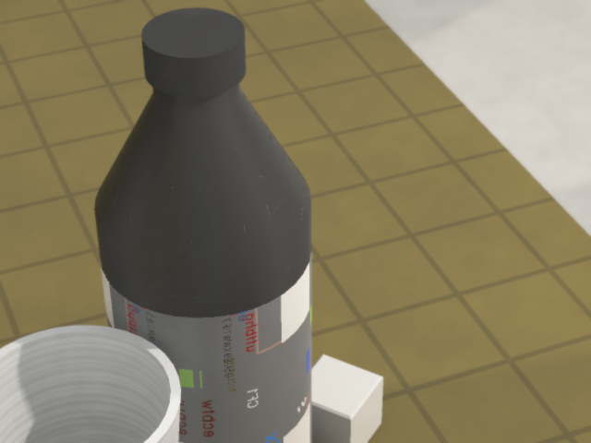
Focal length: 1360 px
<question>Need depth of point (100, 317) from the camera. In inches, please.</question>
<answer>Looks like 23.5 in.</answer>
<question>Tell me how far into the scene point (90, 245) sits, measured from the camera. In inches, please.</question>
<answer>Estimated at 25.1 in.</answer>
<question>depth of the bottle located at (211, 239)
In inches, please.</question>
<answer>Its depth is about 15.8 in.</answer>
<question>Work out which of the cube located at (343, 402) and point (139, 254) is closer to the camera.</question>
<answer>Point (139, 254).</answer>
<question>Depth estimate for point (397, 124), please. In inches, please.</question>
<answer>Estimated at 28.3 in.</answer>
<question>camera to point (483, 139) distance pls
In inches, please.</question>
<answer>The depth is 27.8 in.</answer>
